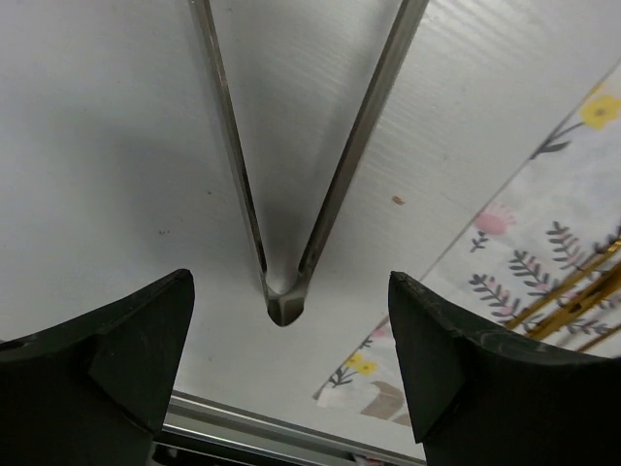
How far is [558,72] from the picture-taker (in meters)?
0.154

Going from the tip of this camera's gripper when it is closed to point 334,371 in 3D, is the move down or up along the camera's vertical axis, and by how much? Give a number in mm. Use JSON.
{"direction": "down", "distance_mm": 78}

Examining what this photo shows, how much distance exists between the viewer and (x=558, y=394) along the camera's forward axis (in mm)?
50

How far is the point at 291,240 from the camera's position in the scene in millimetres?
202

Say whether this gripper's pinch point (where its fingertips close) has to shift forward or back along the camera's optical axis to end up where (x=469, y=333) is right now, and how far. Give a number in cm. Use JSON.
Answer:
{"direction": "back", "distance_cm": 6.5}

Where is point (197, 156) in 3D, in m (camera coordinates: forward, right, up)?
(0.175, -0.049, 0.037)

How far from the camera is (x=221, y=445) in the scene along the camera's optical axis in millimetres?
324

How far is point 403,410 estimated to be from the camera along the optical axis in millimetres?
295

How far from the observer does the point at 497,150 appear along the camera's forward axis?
173mm

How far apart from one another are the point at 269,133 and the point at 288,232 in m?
0.054

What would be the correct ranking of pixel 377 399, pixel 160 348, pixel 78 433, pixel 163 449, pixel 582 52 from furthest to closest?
pixel 163 449 > pixel 377 399 > pixel 582 52 > pixel 160 348 > pixel 78 433

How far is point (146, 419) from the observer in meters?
0.106

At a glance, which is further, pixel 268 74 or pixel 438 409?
pixel 268 74

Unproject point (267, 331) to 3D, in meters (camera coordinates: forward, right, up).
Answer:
(0.243, -0.023, -0.060)

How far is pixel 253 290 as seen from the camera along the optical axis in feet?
0.730

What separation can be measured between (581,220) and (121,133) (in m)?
0.229

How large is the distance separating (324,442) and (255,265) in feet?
0.664

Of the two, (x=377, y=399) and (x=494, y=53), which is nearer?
(x=494, y=53)

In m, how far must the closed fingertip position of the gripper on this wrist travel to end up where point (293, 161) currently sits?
0.058

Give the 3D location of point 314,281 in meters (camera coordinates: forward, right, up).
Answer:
(0.218, 0.007, -0.025)

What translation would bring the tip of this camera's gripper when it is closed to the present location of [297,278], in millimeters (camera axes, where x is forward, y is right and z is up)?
(67, 2, -7)

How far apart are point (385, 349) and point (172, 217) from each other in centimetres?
15.9

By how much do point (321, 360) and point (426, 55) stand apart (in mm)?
195

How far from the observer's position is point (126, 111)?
163mm

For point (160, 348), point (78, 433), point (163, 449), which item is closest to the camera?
point (78, 433)

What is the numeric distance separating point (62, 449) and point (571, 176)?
21.7 cm
